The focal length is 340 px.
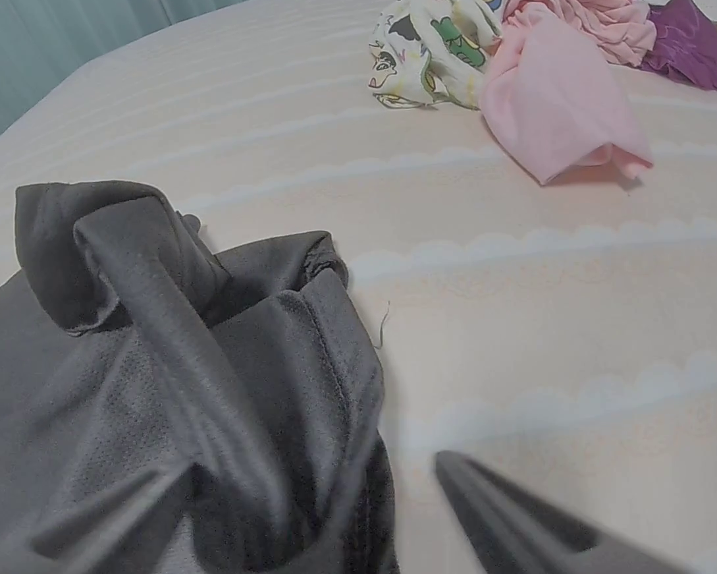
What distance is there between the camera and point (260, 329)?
11.7 centimetres

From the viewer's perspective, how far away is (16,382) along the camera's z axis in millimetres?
117

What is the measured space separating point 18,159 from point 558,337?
72.4 cm

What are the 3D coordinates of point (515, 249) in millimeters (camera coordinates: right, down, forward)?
(76, -18, 159)

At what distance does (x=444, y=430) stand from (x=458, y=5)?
266mm

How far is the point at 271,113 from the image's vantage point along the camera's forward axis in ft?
0.891

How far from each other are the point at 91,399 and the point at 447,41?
305mm

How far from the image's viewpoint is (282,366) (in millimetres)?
109

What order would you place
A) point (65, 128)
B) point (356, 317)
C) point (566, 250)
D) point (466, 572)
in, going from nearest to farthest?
point (466, 572), point (356, 317), point (566, 250), point (65, 128)

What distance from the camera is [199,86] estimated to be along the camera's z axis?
36.0 centimetres

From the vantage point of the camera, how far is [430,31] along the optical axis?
8.68 inches

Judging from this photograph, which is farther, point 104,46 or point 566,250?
point 104,46

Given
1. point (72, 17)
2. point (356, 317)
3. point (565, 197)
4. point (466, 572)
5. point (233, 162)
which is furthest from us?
point (72, 17)

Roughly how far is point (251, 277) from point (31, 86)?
2.146m

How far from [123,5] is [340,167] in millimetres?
1649

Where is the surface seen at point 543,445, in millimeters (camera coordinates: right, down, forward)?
(66, 54, 109)

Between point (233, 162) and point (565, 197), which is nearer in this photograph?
point (565, 197)

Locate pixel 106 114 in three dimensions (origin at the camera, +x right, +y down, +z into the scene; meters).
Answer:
(-0.355, -0.254, 0.380)

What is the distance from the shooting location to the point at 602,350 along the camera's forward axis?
125 millimetres

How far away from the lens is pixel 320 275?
0.140 metres

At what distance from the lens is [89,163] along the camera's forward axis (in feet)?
0.947

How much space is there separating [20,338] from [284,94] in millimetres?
291
